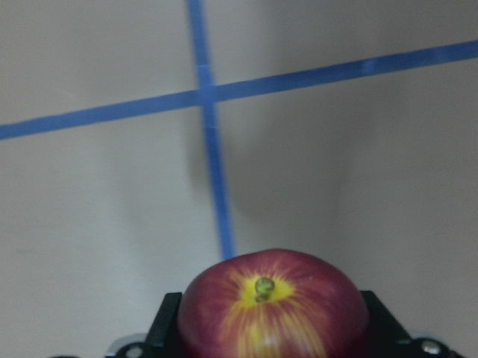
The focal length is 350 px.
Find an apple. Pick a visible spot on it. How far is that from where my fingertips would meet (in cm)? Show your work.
Where the fingertips would meet: pixel (267, 304), depth ≈ 16.0 cm
Apple: pixel (276, 302), depth ≈ 12.8 cm
Forward = object depth − fingertip depth = 12.8 − 16.0 = -3.2 cm
Right of the fingertips ≈ 0.1 cm
Down from the fingertips ≈ -1.2 cm
Straight-line distance = √(forward² + right² + down²) = √((-3.2)² + 0.1² + (-1.2)²) = 3.4 cm
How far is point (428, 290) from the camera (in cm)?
24.6
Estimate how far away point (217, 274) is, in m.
0.143
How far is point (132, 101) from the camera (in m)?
0.221
